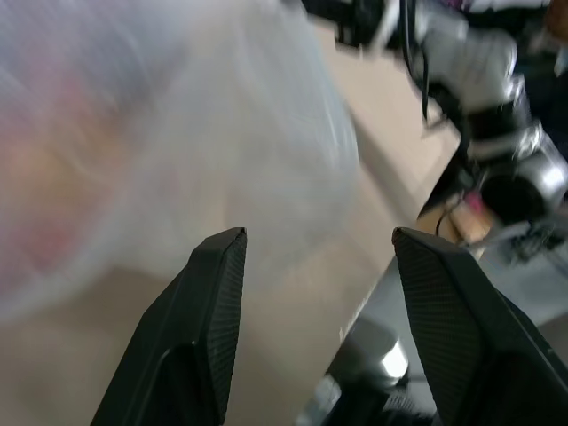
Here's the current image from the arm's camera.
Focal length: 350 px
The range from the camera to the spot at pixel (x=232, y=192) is 25.7 cm.
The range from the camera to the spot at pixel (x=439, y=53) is 33.0 cm.
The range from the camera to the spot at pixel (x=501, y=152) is 33.6 cm.
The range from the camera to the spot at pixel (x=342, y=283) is 28.8 cm.
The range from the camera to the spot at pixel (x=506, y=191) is 34.7 cm.
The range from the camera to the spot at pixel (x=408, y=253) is 9.1 cm.
